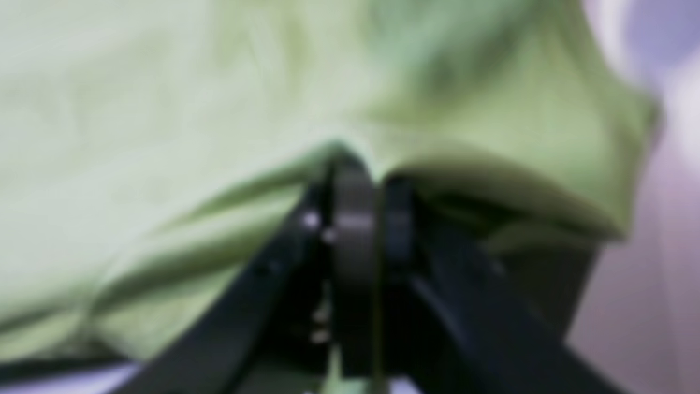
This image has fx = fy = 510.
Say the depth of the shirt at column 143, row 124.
25.8 centimeters

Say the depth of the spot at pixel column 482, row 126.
18.6 centimeters

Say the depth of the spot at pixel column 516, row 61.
18.9 centimeters

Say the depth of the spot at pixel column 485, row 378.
6.1 centimeters

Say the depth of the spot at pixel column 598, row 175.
17.6 centimeters

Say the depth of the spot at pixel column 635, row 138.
18.0 centimeters

